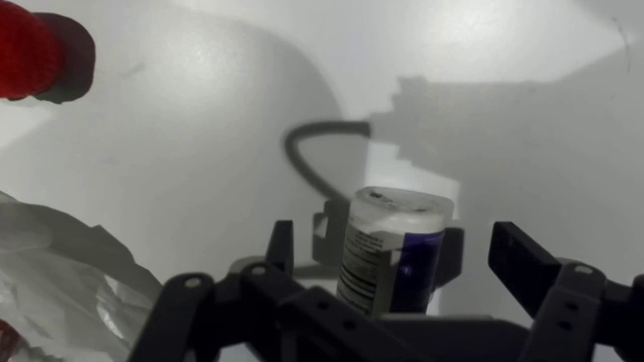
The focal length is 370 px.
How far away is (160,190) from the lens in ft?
0.683

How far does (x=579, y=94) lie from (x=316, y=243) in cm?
15.9

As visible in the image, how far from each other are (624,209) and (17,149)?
1.105 feet

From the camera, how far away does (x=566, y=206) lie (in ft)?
0.669

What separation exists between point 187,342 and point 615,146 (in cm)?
22.2

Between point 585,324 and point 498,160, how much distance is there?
12.7cm

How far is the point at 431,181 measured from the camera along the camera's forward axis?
0.663 feet

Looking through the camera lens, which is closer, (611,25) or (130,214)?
(611,25)

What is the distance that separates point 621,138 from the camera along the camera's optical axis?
193 millimetres

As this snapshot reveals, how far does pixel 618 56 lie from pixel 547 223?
91 millimetres

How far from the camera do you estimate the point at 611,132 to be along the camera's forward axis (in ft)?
0.632

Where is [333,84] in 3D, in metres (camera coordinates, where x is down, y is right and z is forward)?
(-0.051, 0.005, 0.191)

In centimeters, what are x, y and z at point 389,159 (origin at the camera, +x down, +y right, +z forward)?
(-1.3, 3.6, 19.9)

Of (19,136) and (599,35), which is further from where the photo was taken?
(19,136)

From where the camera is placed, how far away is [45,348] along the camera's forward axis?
0.578 feet

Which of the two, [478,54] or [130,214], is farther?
[130,214]

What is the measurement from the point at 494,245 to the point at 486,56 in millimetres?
95

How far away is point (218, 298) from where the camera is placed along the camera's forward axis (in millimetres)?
109

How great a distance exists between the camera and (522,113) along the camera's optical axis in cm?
19.2

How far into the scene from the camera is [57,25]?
0.614ft

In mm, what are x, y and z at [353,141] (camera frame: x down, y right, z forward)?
(-23, 16, 198)
